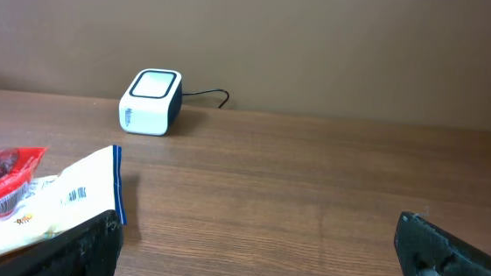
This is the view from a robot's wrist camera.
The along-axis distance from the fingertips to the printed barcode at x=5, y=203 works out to 14.4 cm.
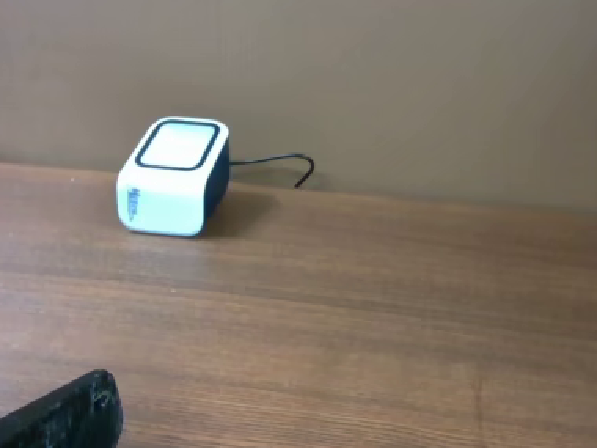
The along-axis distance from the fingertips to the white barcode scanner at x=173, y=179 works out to 38.7 cm.
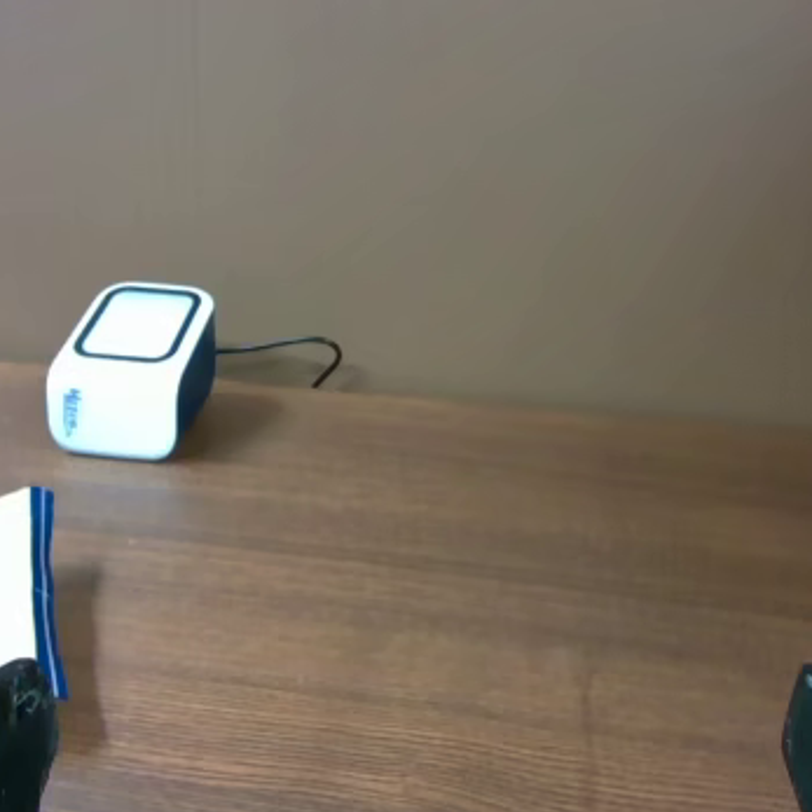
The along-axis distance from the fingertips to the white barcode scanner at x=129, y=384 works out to 38.2 cm.
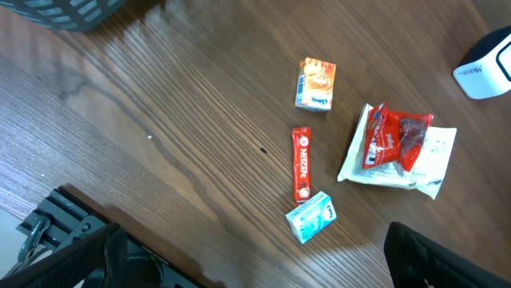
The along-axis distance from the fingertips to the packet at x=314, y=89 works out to 32.3 cm.
